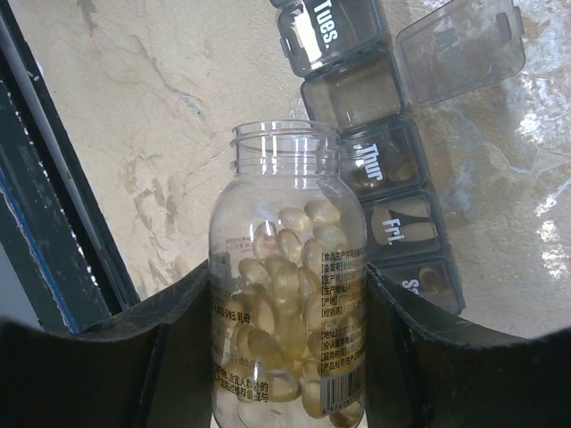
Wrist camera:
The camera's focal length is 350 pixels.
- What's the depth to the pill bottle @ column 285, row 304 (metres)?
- Maybe 0.097 metres.
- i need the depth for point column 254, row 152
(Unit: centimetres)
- Maybe 10.6 centimetres.
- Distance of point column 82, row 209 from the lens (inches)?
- I'd say 10.9 inches.
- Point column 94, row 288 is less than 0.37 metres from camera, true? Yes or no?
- yes
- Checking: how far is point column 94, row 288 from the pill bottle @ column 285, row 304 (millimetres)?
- ~259 millimetres
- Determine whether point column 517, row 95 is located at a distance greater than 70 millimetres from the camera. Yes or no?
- yes
